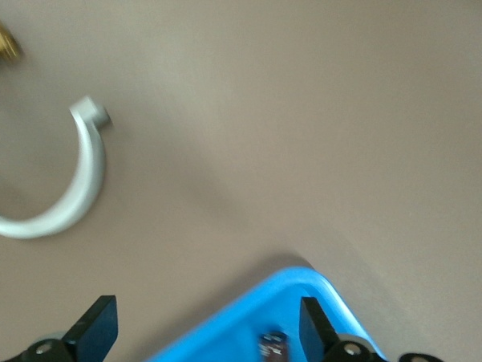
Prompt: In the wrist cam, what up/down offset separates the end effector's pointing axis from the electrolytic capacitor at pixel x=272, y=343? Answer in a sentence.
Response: Nudge it 3.4 in down.

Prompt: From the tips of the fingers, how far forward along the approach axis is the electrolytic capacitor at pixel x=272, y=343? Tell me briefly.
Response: Still 4.7 in.

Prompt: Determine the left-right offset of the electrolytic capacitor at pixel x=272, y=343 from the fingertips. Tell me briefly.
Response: Best guess: 2.0 in right.

